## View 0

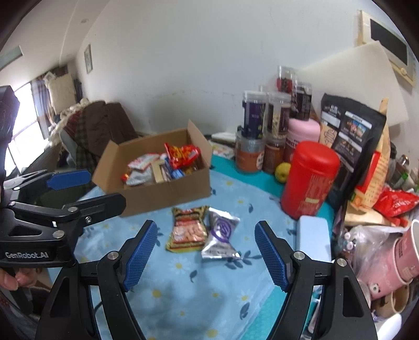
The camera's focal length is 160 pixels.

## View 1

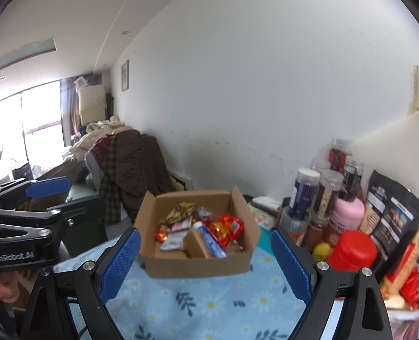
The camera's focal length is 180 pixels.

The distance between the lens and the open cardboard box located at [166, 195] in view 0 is 338 mm.
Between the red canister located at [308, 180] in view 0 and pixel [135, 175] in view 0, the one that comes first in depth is the red canister located at [308, 180] in view 0.
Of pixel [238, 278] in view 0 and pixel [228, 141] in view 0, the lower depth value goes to pixel [238, 278] in view 0.
